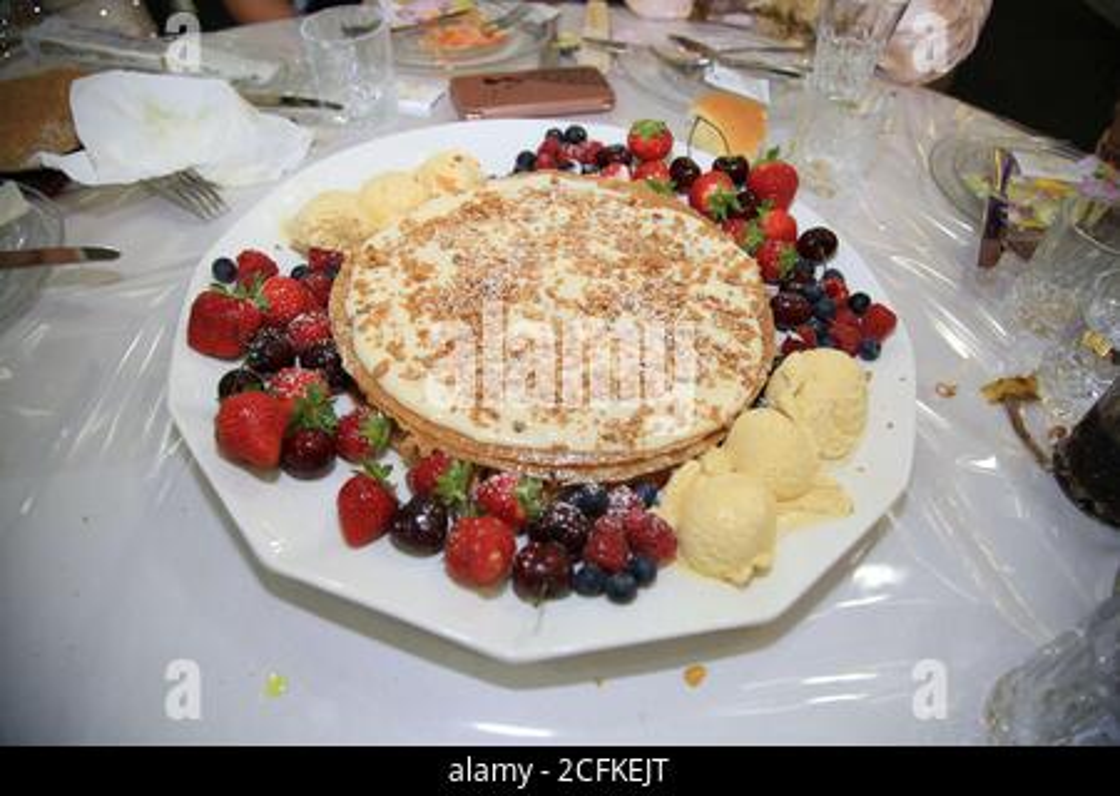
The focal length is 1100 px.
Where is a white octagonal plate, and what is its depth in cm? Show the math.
Pixel: (424, 583)
Endpoints: (170, 381), (857, 538)
Size in the image = sqrt((857 - 170)^2 + (538 - 381)^2) = 705 px
Physical size: about 33.2 cm
Depth = focal length * physical size / size in the image = 1100 * 33.2 / 705 = 51.8 cm
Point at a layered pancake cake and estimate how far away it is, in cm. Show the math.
Pixel: (556, 327)
Endpoints: (332, 312), (770, 342)
Size in the image = sqrt((770 - 332)^2 + (342 - 312)^2) = 439 px
Physical size: about 24.6 cm
Depth = focal length * physical size / size in the image = 1100 * 24.6 / 439 = 61.6 cm
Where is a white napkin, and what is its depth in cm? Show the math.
Pixel: (175, 133)
Endpoints: (75, 123), (309, 143)
Size in the image = sqrt((309 - 75)^2 + (143 - 123)^2) = 235 px
Physical size: about 15.8 cm
Depth = focal length * physical size / size in the image = 1100 * 15.8 / 235 = 74.0 cm
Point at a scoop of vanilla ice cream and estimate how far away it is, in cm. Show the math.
Pixel: (720, 521)
Endpoints: (673, 473), (767, 568)
Size in the image = sqrt((767 - 673)^2 + (568 - 473)^2) = 134 px
Physical size: about 6.3 cm
Depth = focal length * physical size / size in the image = 1100 * 6.3 / 134 = 51.7 cm
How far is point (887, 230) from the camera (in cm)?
74.4
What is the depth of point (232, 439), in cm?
53.2
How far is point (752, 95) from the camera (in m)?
0.835
